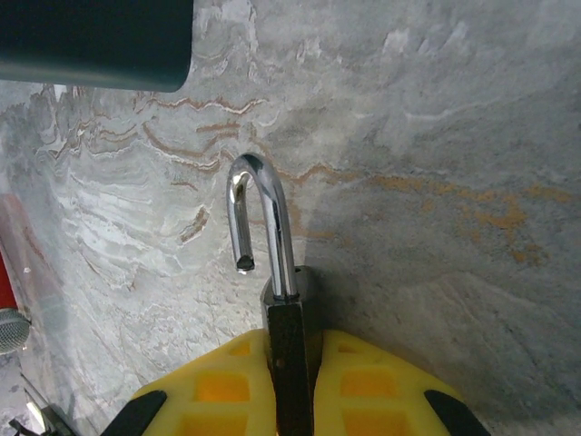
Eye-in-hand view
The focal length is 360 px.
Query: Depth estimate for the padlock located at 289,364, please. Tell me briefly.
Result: The padlock located at 289,364 sits about 7.2 cm away.
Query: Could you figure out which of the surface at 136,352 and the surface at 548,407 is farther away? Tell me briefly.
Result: I'd go with the surface at 136,352.
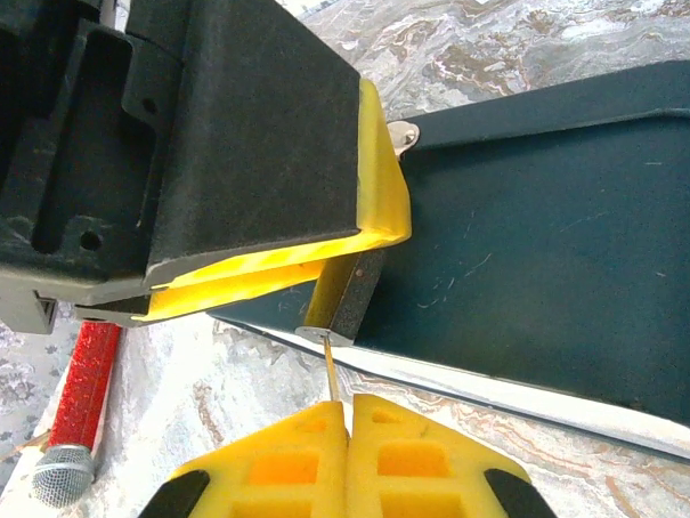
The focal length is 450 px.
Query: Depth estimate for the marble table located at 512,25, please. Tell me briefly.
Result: The marble table located at 512,25 sits about 33.3 cm away.
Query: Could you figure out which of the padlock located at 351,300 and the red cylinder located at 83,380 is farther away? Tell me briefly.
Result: I'd go with the red cylinder.
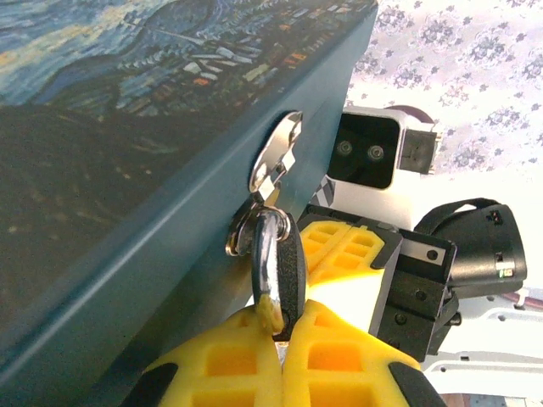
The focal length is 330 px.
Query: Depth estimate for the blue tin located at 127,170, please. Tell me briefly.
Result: The blue tin located at 127,170 sits about 5.4 cm away.
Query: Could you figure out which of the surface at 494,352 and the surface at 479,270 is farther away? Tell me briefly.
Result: I'd go with the surface at 494,352.
